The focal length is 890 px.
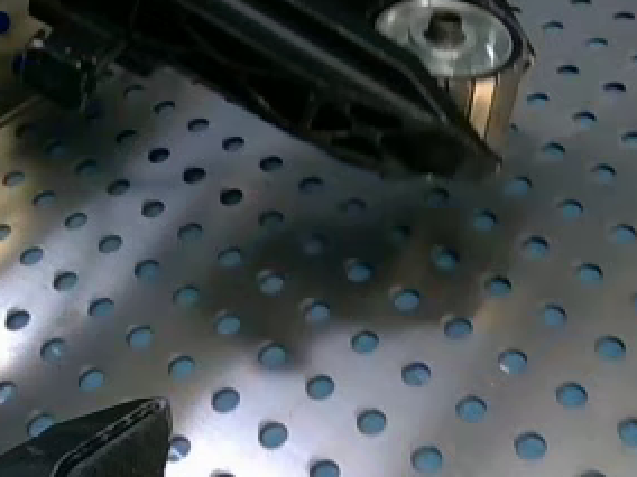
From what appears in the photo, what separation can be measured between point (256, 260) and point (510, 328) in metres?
0.066

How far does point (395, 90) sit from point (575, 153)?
0.087 m

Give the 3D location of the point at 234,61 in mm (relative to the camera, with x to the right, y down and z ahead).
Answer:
(-15, -32, 167)

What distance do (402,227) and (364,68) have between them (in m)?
0.070

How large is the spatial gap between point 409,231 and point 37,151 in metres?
0.116

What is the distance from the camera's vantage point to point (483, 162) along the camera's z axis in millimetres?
174

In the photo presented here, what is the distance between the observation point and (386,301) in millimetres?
210

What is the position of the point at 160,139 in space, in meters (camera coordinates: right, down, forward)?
(-0.045, -0.028, 0.264)

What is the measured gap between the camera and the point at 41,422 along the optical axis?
20.4 centimetres

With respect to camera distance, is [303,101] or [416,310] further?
[416,310]

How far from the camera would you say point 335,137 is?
0.574 feet

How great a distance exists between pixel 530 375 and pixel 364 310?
43 mm

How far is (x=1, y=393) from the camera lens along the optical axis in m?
0.211

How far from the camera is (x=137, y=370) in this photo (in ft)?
0.682

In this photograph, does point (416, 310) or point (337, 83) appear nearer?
point (337, 83)

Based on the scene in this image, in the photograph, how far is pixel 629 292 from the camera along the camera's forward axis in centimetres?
20.0

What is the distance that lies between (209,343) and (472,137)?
0.081m

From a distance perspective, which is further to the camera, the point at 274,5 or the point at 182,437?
the point at 182,437

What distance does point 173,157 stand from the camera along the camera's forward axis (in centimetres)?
25.7

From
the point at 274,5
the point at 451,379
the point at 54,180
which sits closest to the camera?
the point at 274,5

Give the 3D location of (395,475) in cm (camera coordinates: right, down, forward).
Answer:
(1.6, 4.9, 17.8)

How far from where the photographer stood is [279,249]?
0.227m

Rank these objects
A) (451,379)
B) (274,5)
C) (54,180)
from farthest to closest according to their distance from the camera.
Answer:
(54,180)
(451,379)
(274,5)
